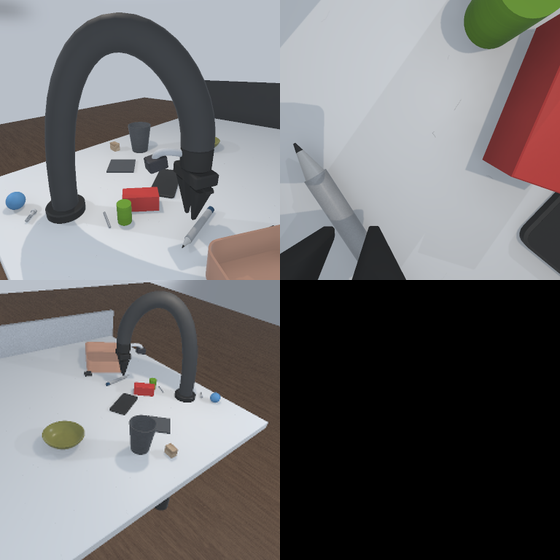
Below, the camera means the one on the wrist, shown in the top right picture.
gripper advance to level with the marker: 2 cm
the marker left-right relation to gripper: left
